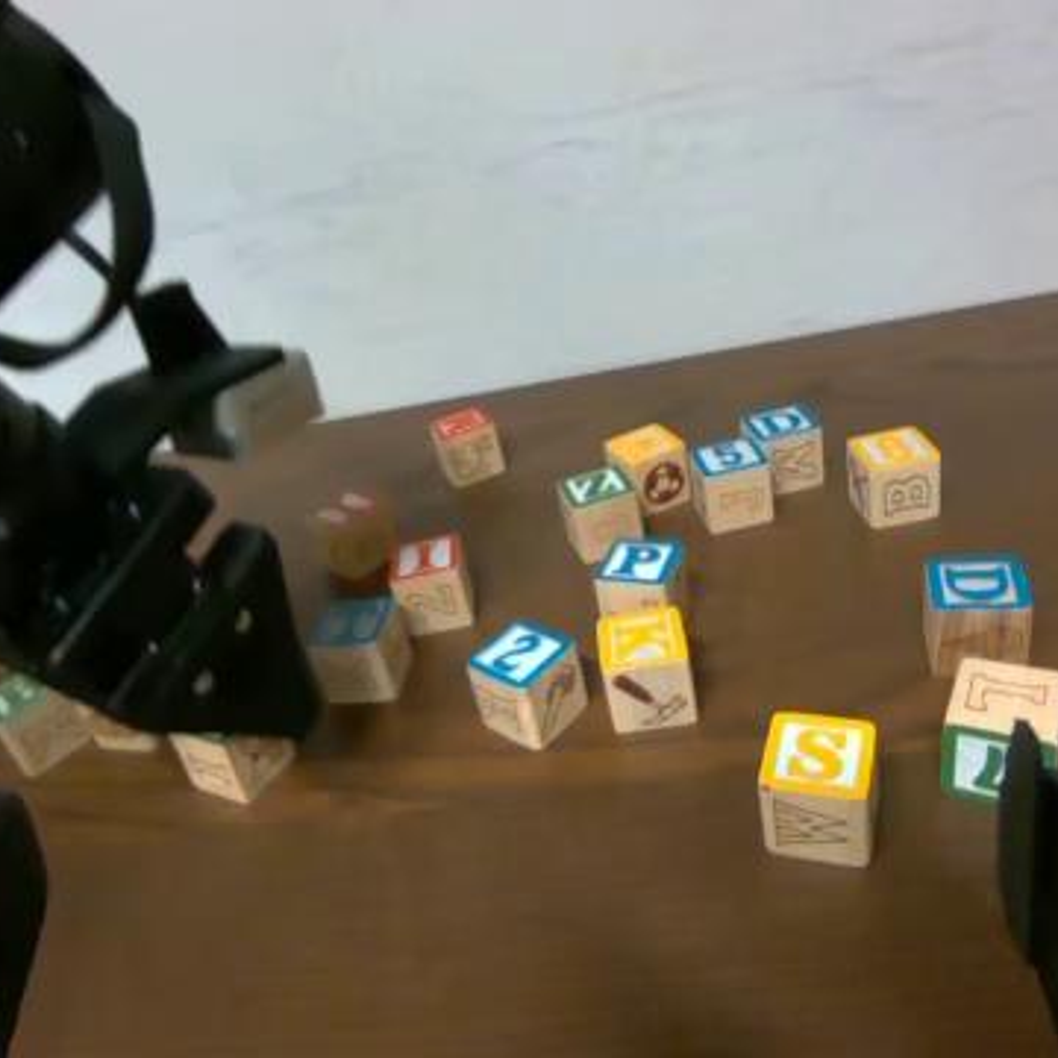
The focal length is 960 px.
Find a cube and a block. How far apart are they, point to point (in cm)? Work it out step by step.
Cube: at (1003, 692), depth ≈ 27.5 cm
Block: at (821, 747), depth ≈ 27.3 cm
Gap in the image plane ≈ 5.6 cm
Depth gap = 27.5 − 27.3 = 0.2 cm
Straight-line distance = √(gap in the image plane² + depth gap²) = √(5.6² + 0.2²) = 5.6 cm
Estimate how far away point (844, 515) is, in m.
0.421
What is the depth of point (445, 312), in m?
0.603
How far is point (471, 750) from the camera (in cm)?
34.9
